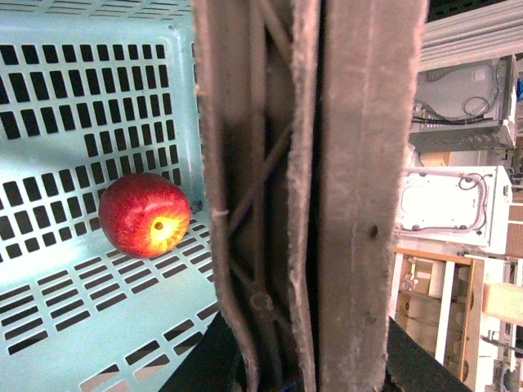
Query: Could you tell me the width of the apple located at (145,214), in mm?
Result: approximately 71 millimeters
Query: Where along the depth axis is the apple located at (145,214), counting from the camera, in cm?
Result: approximately 26 centimeters
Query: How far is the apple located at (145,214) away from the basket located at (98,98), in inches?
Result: approximately 4 inches
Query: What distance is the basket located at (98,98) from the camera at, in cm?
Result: approximately 27 centimeters
